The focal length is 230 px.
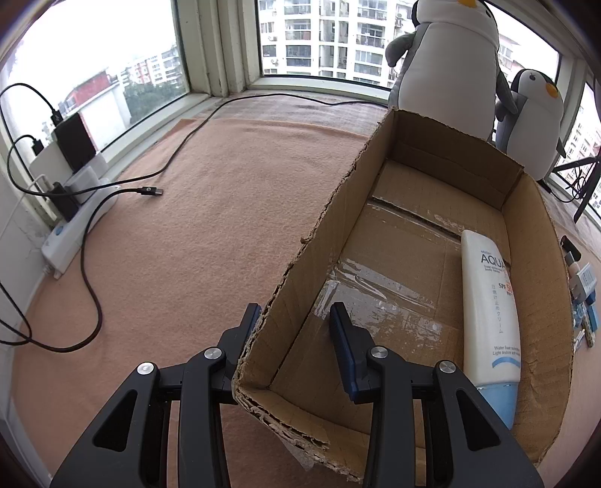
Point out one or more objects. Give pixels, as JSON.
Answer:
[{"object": "box", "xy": [331, 225]}]

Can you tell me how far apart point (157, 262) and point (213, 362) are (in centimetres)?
12.4

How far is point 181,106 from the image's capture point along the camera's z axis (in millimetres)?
331

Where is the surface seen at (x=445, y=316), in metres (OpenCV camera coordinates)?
(0.098, 0.044, 0.126)

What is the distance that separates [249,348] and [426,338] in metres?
0.111

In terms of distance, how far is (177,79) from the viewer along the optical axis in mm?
318

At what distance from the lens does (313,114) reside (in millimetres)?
314

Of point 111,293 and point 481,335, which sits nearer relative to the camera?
point 481,335

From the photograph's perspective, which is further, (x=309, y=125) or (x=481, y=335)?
(x=309, y=125)

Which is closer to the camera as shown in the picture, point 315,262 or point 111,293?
point 315,262

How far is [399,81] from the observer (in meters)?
0.248

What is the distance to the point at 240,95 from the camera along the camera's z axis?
38.8 centimetres

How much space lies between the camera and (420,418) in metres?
0.090

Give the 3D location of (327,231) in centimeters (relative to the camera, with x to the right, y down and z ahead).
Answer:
(1.4, -0.9, 10.7)

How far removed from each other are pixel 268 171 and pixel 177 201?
3.72 inches

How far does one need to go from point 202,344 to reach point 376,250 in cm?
13.2

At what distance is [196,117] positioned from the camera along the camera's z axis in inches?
12.99

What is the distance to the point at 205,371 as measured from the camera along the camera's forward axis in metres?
0.066
